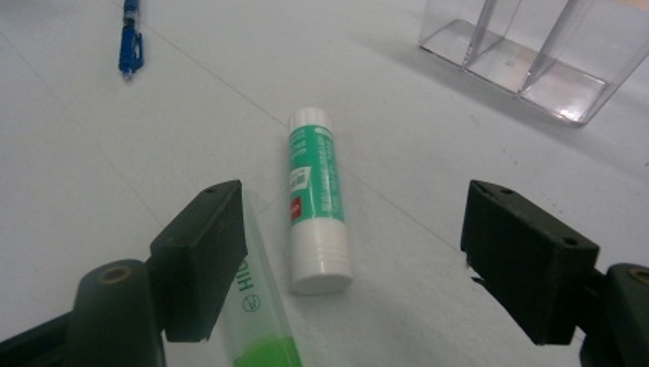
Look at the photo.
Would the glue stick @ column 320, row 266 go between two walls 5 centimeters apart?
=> Yes
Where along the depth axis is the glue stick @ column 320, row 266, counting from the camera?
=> 13.2 centimeters
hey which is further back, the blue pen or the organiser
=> The blue pen
